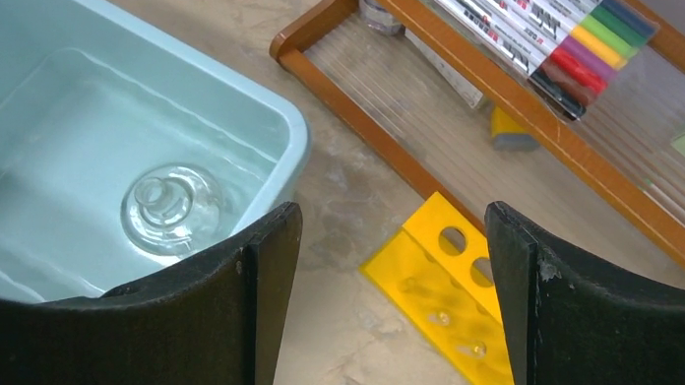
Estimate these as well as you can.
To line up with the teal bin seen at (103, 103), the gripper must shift left.
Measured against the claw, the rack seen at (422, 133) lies right.
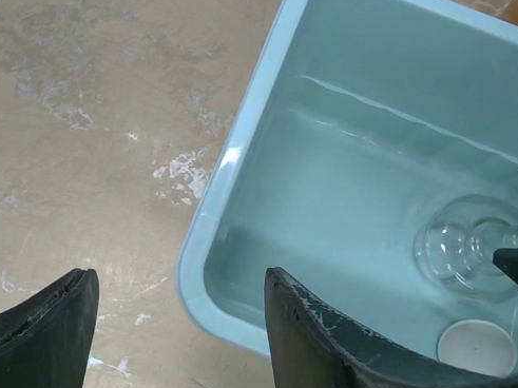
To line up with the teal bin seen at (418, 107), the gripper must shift right.
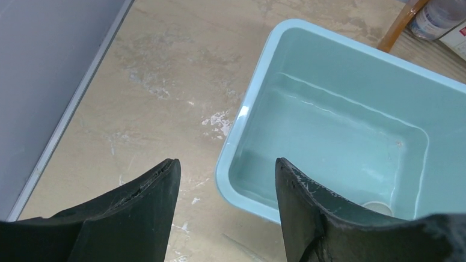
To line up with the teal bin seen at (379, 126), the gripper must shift right.
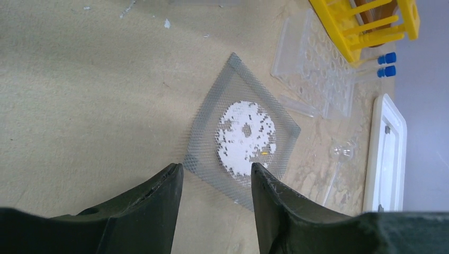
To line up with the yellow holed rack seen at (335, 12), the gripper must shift right.
